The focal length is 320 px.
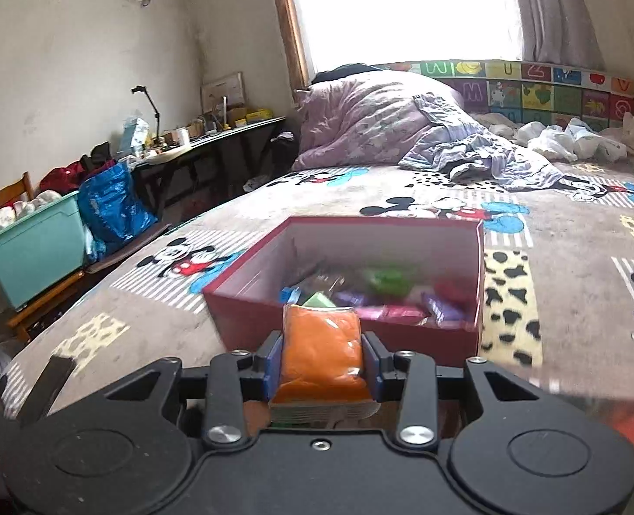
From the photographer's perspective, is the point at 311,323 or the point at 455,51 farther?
the point at 455,51

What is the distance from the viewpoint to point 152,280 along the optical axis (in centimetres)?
61.3

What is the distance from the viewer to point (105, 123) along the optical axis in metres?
1.413

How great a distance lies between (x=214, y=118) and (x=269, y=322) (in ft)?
6.524

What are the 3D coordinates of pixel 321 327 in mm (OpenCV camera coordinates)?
(2, 28, 125)

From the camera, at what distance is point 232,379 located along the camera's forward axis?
7.5 centimetres

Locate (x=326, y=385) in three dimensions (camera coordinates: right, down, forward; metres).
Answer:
(0.003, 0.043, 0.103)

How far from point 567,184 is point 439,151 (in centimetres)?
43.3

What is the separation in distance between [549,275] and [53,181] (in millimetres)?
1758

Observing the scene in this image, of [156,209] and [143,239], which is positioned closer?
[143,239]

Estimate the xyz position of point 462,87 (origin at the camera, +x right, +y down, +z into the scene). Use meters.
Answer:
(0.712, -0.844, 1.324)

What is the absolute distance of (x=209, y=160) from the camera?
210.6 centimetres

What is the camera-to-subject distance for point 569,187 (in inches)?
27.01

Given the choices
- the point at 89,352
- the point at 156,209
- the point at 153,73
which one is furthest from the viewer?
the point at 153,73

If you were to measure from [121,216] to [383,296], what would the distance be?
1.229 meters

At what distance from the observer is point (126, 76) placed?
146.1 cm

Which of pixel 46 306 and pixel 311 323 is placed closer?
pixel 311 323

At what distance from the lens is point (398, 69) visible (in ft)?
4.625

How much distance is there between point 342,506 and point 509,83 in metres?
1.716

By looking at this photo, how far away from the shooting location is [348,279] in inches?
16.40

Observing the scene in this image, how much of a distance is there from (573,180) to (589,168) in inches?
9.46

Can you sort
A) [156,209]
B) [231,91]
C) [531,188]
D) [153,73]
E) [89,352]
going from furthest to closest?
[231,91] → [153,73] → [156,209] → [531,188] → [89,352]

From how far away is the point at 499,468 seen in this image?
4.2 cm
